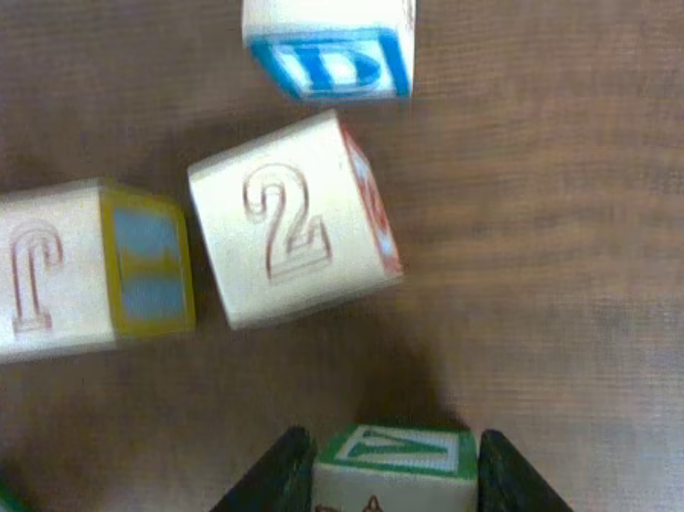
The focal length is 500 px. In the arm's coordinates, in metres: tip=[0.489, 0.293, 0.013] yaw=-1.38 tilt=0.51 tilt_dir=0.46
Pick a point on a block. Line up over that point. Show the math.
Block: at (302, 252)
Spot straight below the gripper: (390, 453)
Gap right in the picture ≈ -0.015 m
Gap up in the picture ≈ 0.039 m
Picture right, in the arm's axes = (cos(yaw), sin(yaw)) = (cos(-1.38), sin(-1.38)) = (0.190, -0.982)
Picture up, in the arm's axes = (-sin(yaw), cos(yaw)) = (0.982, 0.190)
Move = gap right * picture right + gap up * picture up = -0.015 * (0.190, -0.982) + 0.039 * (0.982, 0.190) = (0.035, 0.022) m
Target = tip + move = (0.489, 0.293) + (0.035, 0.022) = (0.524, 0.315) m
Length of the move = sqrt(0.035^2 + 0.022^2) = 0.041 m
Lined up before moving (within 0.02 m)? 0.041 >= 0.02, so no
